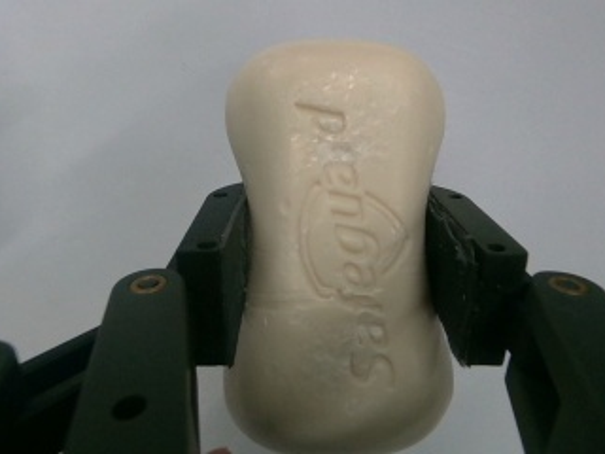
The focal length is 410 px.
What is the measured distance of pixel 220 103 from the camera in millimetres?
189

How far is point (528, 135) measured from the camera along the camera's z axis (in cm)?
19.9

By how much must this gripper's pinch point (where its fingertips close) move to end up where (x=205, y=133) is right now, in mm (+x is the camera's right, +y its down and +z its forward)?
(-50, -38, 78)

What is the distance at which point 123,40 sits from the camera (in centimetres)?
19.3

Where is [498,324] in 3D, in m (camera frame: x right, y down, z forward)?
(0.036, 0.018, 0.075)

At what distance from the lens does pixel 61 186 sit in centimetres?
17.4

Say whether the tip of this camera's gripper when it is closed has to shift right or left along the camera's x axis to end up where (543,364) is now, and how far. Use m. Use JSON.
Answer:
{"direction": "right", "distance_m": 0.033}

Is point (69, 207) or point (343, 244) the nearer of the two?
point (343, 244)

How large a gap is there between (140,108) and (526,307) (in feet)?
0.570

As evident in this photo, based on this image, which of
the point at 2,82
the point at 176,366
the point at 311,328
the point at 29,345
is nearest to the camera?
the point at 176,366

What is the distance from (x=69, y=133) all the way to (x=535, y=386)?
19.3 centimetres

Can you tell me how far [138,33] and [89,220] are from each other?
92 mm

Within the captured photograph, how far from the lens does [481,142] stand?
196 millimetres

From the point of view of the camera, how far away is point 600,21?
8.62 inches

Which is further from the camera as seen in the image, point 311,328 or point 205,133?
point 205,133

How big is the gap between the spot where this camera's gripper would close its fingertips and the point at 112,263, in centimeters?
10.6

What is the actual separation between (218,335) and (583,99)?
22.3 cm

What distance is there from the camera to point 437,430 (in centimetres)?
16.5

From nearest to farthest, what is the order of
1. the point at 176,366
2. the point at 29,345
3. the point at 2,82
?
the point at 176,366 → the point at 29,345 → the point at 2,82

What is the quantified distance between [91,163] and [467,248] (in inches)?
6.36

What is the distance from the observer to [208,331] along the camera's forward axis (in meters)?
0.077

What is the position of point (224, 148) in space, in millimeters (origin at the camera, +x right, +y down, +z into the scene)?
(-35, -35, 184)

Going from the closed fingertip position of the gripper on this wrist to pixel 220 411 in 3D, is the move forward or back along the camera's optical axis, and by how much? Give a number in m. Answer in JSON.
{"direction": "forward", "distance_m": 0.052}

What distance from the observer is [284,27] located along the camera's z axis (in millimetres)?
201

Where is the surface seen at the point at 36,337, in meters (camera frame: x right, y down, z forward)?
(-0.103, 0.043, 0.160)

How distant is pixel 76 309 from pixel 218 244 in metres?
0.119

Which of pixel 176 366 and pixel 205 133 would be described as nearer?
pixel 176 366
